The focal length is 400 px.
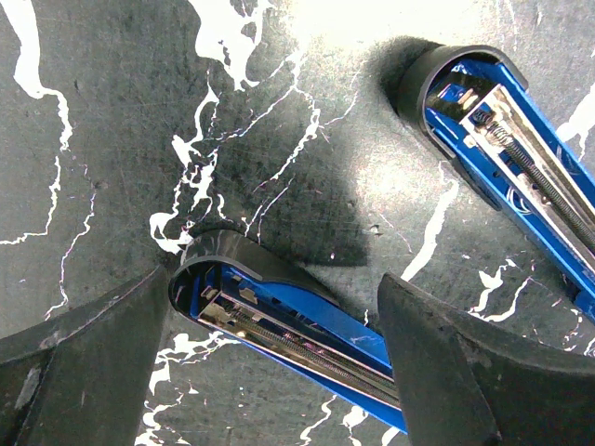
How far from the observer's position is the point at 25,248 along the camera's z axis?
0.14m

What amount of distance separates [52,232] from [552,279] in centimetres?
20.2

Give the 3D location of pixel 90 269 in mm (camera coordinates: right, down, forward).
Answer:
(-77, 17, 144)

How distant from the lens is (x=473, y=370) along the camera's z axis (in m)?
0.08

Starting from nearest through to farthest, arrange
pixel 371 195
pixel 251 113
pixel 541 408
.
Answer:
pixel 541 408
pixel 251 113
pixel 371 195

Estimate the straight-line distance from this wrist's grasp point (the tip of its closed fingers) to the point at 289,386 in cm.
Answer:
7.2

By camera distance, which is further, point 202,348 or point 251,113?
point 202,348

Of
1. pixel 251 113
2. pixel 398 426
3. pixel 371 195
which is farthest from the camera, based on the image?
pixel 398 426

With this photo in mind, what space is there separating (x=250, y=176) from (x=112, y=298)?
58 mm

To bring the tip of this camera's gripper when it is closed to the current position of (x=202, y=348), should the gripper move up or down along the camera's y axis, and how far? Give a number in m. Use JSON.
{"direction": "down", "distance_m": 0.035}

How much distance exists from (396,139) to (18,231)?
13.4cm

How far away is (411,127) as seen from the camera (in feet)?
0.41

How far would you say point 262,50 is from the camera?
11.8 cm

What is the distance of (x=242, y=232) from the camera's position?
0.15m

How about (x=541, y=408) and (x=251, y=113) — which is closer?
(x=541, y=408)

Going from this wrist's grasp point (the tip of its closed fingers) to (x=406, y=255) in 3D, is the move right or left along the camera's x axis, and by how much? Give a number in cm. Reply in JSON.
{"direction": "right", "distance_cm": 5.3}

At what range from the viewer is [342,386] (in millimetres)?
154

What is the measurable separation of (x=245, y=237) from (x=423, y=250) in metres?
0.07

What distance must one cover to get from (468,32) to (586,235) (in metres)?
0.07

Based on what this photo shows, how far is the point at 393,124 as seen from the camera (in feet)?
0.44

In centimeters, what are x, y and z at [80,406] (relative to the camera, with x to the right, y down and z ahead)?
(-4.6, 3.9, 8.1)

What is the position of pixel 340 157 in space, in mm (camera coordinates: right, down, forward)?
(14, -22, 138)

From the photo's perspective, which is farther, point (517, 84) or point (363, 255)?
point (363, 255)

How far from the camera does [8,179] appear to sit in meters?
0.12

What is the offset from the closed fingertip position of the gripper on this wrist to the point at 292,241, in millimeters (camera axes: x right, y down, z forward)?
(8, -12, 2)

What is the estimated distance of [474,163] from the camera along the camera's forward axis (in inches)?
4.56

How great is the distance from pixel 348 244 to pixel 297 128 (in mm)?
50
